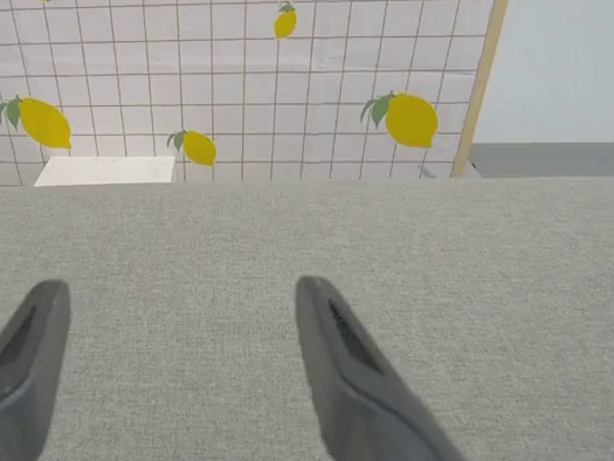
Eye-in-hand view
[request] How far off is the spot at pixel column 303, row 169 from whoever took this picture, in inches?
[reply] Approx. 37.7 in.
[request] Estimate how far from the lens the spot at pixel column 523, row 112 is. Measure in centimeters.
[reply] Approx. 113.9 cm.
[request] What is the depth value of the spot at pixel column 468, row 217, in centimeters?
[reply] Approx. 41.8 cm.
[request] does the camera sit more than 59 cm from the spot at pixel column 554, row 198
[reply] No.
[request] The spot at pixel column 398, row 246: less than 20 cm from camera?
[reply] No.
